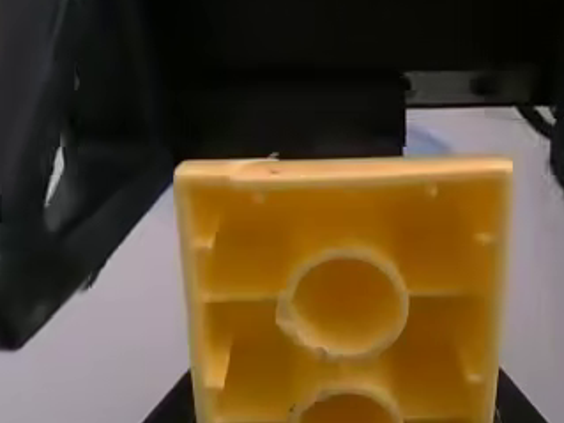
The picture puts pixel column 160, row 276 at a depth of 19.7 inches.
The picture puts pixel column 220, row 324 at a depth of 3.1 inches.
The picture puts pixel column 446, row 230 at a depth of 2.9 inches.
